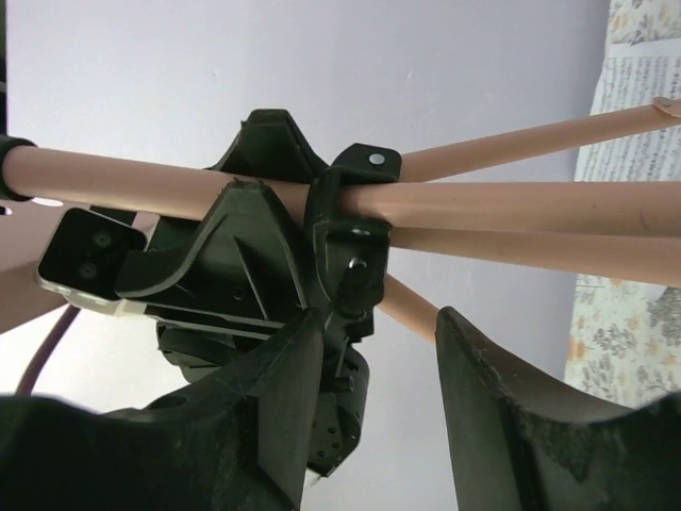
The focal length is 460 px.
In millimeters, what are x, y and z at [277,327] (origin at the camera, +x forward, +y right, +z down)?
(206, -27, 32)

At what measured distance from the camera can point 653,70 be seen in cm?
47.1

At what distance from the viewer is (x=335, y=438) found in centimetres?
30.6

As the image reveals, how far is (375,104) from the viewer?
27.84 inches

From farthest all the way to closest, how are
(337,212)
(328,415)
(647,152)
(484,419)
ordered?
(647,152), (328,415), (337,212), (484,419)

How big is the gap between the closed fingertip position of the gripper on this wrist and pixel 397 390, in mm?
593

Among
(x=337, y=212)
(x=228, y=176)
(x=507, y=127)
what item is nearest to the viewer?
(x=337, y=212)

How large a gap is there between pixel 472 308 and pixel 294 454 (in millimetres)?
631

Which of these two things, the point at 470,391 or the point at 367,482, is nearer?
the point at 470,391

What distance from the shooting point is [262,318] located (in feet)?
0.660

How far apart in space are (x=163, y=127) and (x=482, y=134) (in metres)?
0.496

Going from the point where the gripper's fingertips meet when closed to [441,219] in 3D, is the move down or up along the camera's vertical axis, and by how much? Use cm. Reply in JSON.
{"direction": "up", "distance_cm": 3.0}

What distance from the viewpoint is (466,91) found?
69.1cm

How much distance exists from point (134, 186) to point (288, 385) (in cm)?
11.0

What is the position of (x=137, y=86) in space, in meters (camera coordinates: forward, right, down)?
(0.749, -0.315, -0.264)

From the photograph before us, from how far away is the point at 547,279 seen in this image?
0.677m

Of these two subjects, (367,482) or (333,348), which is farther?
(367,482)

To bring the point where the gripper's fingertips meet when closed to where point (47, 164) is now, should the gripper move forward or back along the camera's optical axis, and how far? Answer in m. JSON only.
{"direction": "forward", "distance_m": 0.025}

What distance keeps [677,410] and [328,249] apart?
0.393 ft

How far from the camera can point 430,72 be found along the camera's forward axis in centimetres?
69.7

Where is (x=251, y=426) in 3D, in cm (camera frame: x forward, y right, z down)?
(7.0, -1.3, 2.6)

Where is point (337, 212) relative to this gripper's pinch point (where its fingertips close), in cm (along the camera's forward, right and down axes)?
(-0.5, -1.3, -3.3)

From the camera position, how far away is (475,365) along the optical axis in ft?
0.298

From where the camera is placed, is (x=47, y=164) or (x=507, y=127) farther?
(x=507, y=127)

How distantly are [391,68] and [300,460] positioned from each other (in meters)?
0.689

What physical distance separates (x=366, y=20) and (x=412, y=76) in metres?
0.111

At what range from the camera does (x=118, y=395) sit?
746 mm
